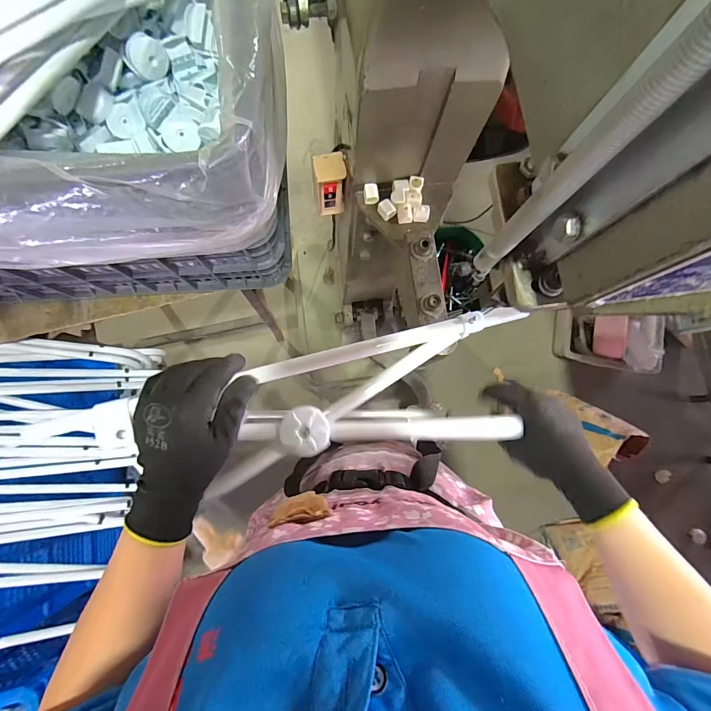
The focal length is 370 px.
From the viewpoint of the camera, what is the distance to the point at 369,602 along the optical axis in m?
0.183

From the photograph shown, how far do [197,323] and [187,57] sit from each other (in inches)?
40.98

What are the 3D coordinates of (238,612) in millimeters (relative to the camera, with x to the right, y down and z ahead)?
(-59, 129, 186)

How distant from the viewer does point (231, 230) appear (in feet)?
1.603

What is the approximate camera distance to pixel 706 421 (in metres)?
1.454

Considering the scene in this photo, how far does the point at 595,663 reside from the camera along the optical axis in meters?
0.171

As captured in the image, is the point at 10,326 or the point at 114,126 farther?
the point at 10,326

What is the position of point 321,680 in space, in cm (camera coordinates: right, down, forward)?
(-1.5, 14.1, 16.0)

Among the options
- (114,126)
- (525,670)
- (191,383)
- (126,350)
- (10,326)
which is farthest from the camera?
(126,350)

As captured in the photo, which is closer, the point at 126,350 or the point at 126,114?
the point at 126,114

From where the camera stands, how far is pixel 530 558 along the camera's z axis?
217 millimetres

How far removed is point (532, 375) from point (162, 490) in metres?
1.524

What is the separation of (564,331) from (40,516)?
1.662 meters

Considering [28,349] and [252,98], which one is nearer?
[252,98]

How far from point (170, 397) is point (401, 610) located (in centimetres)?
23.9

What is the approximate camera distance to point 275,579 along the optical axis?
199 mm

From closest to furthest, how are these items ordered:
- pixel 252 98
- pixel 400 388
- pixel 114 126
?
pixel 252 98
pixel 114 126
pixel 400 388

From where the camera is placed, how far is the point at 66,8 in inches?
16.55

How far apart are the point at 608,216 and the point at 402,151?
1.580 feet

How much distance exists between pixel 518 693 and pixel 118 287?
2.759 ft

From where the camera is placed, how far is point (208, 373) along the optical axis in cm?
33.4

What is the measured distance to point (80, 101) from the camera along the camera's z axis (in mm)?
511

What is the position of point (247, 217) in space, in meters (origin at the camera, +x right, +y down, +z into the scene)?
(-0.140, -0.179, 0.481)
